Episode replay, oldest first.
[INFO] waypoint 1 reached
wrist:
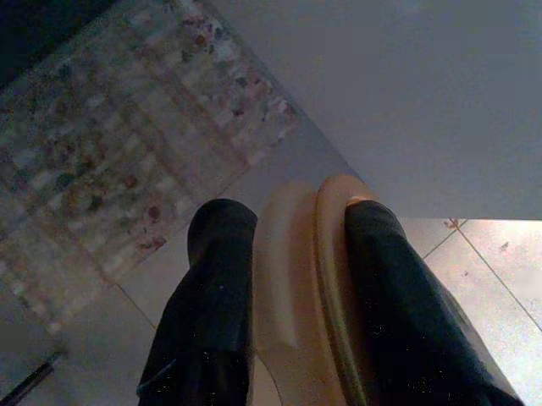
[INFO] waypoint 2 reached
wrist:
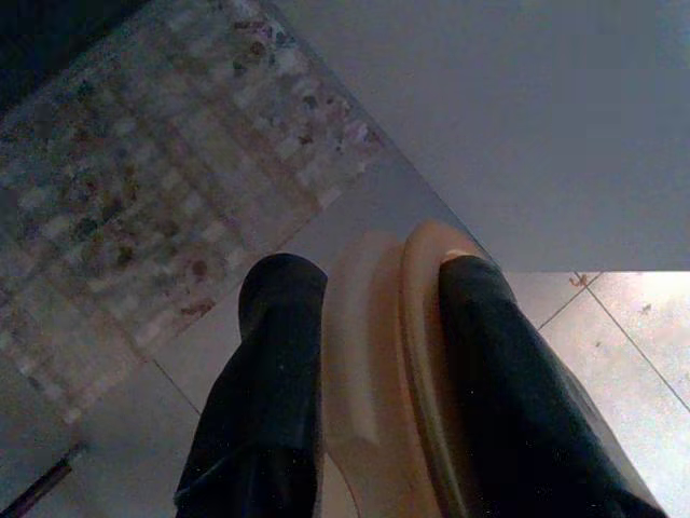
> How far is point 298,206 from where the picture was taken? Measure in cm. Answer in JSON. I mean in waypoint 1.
{"answer_cm": 9}
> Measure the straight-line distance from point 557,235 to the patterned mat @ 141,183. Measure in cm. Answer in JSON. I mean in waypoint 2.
{"answer_cm": 58}
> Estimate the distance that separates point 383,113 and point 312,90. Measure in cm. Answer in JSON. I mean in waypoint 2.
{"answer_cm": 13}
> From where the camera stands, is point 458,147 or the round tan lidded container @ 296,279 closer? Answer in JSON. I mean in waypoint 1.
{"answer": "round tan lidded container @ 296,279"}
